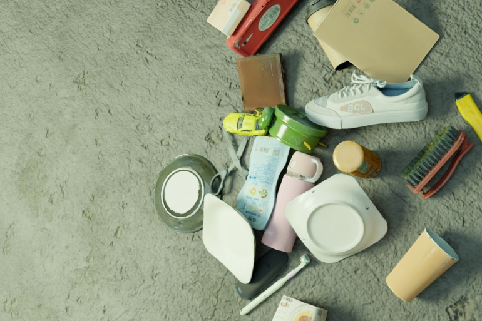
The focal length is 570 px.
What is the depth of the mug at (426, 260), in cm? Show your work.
Opposite edges: (389, 288), (445, 241)
Actual size across the line of sight: about 13.4 cm
Apparent size = sqrt((445 - 389)^2 + (288 - 241)^2) = 73 px
Depth = focal length * actual size / apparent size = 570 * 13.4 / 73 = 104.6 cm
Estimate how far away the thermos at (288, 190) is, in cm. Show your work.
Opposite edges: (310, 155), (273, 249)
Actual size across the line of sight: about 20.3 cm
Apparent size = sqrt((310 - 273)^2 + (249 - 155)^2) = 101 px
Depth = focal length * actual size / apparent size = 570 * 20.3 / 101 = 114.6 cm
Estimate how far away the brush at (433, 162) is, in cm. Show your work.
Opposite edges: (464, 131), (410, 190)
Actual size across the line of sight: about 14.9 cm
Apparent size = sqrt((464 - 410)^2 + (190 - 131)^2) = 80 px
Depth = focal length * actual size / apparent size = 570 * 14.9 / 80 = 106.2 cm
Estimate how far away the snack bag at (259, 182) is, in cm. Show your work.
Opposite edges: (276, 139), (250, 225)
Actual size across the line of sight: about 18.7 cm
Apparent size = sqrt((276 - 250)^2 + (225 - 139)^2) = 90 px
Depth = focal length * actual size / apparent size = 570 * 18.7 / 90 = 118.4 cm
